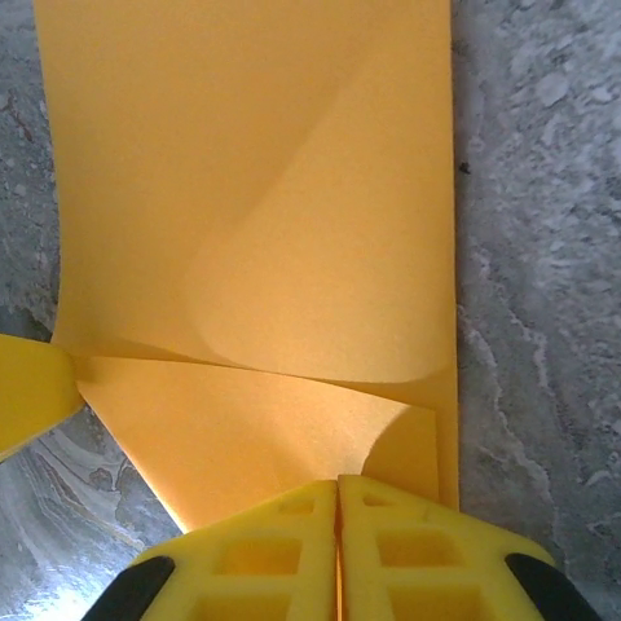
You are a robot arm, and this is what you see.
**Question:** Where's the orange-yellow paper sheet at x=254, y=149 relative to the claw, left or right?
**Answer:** Left.

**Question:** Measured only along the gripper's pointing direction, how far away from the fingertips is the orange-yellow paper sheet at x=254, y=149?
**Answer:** About 26 mm.

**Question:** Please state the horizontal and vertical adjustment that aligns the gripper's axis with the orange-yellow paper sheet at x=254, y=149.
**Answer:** 16 mm left / 59 mm up.

